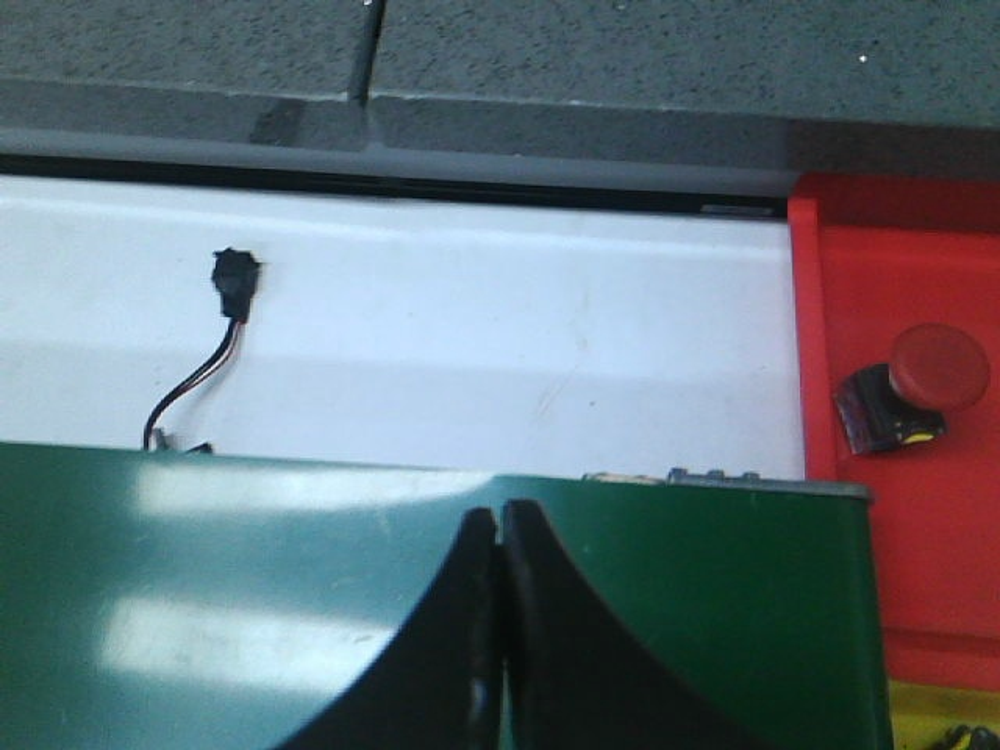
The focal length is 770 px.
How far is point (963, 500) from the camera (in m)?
0.357
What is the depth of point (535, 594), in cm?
8.5
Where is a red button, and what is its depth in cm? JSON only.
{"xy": [939, 366], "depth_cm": 30.6}
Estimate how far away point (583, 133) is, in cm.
36.2
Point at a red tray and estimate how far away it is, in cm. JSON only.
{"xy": [894, 253], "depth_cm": 41.0}
